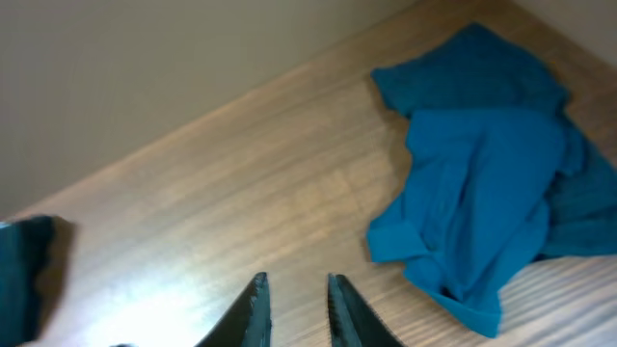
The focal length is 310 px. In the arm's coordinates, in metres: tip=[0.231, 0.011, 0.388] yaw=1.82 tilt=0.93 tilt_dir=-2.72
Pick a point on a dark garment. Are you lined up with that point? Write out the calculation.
Dark garment: at (504, 203)
Going straight down, the gripper lands at: (368, 325)
Offset right in the image ≈ 0.191 m
Offset up in the image ≈ 0.141 m
Image right, in the arm's axes = (cos(yaw), sin(yaw)) = (cos(1.82), sin(1.82)) = (-0.247, 0.969)
Image up, in the arm's axes = (-sin(yaw), cos(yaw)) = (-0.969, -0.247)
Move = offset right × image right + offset up × image up = 0.191 × (-0.247, 0.969) + 0.141 × (-0.969, -0.247) = (-0.184, 0.150) m
New position = tip + move = (0.231, 0.011) + (-0.184, 0.150) = (0.047, 0.161) m
Distance to move = √((-0.184)² + 0.150²) = 0.237 m
Lined up (within 0.02 m)? 0.237 ≥ 0.02, so no
